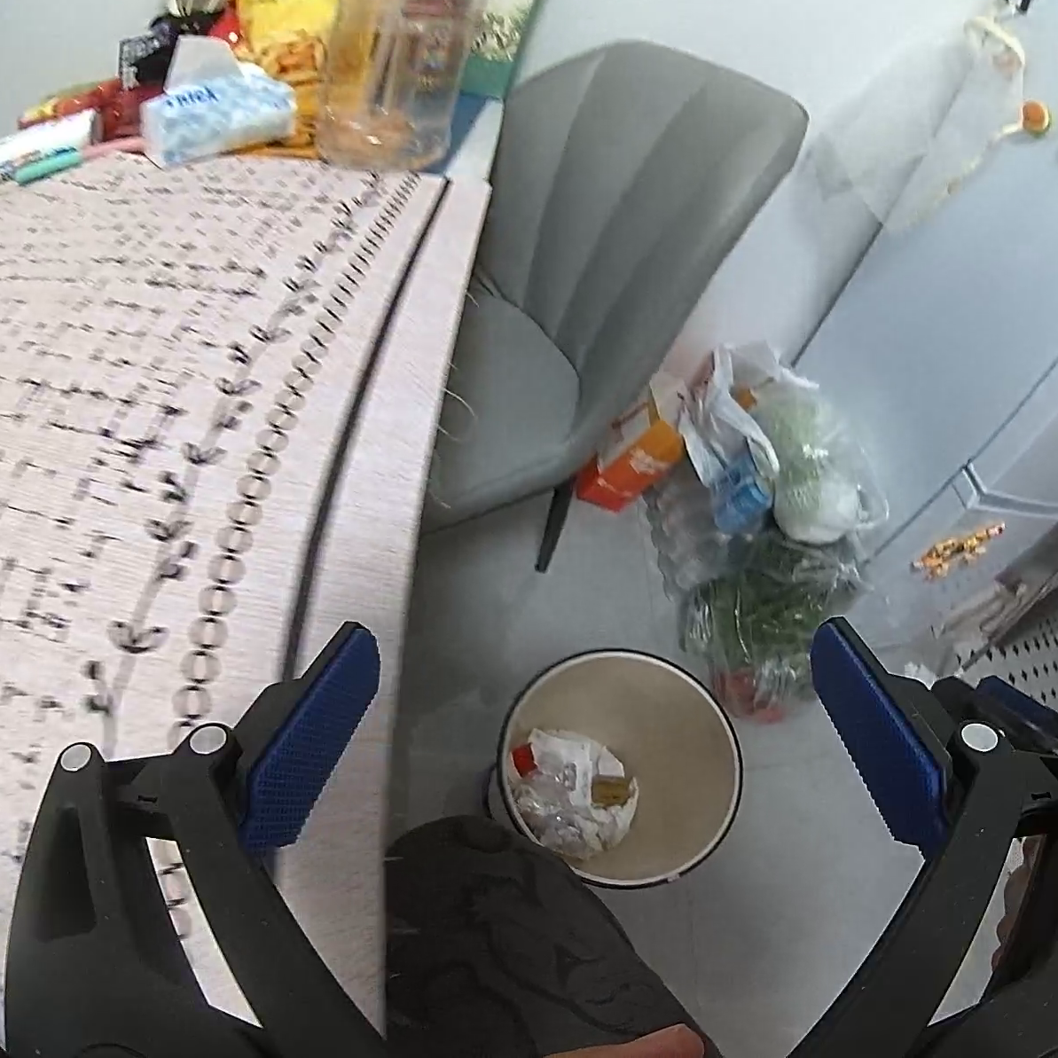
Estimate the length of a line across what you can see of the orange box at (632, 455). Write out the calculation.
Actual size ≈ 29.9 cm
Endpoints: (591, 503), (685, 397)
Apparent size = √((685 − 591)² + (503 − 397)²) = 142 px
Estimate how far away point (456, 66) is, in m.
0.341
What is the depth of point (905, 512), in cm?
80.8
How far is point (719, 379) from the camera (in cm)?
96.8
